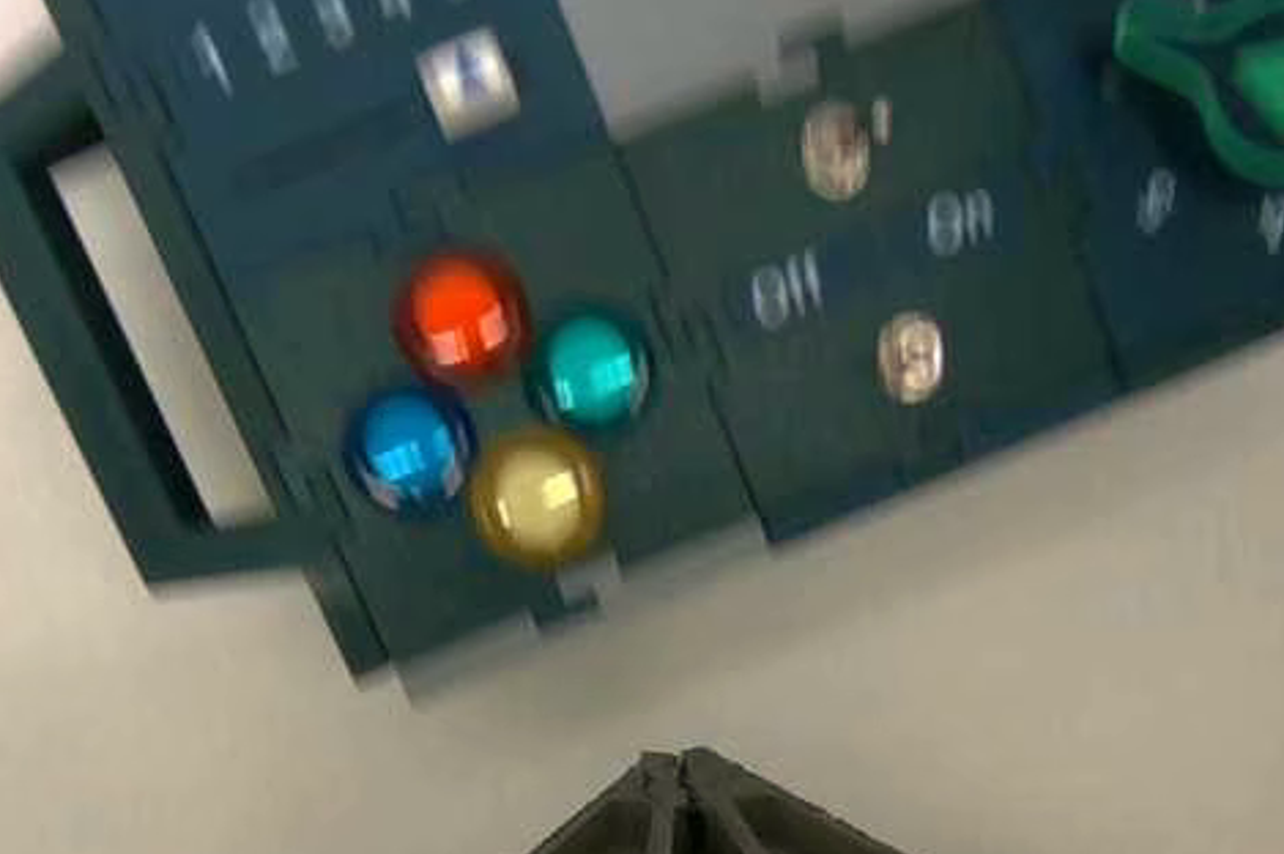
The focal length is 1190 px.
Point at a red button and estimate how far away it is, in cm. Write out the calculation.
Location: (461, 313)
Opposite edges: (442, 252), (479, 381)
Apparent size = √((479 - 442)² + (381 - 252)²) = 134 px
True size ≈ 3.1 cm
Depth = focal length · true size / apparent size = 1190 · 3.1 / 134 = 27.5 cm
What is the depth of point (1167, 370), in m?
0.301
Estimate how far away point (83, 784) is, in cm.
38.1
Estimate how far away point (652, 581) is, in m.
0.298
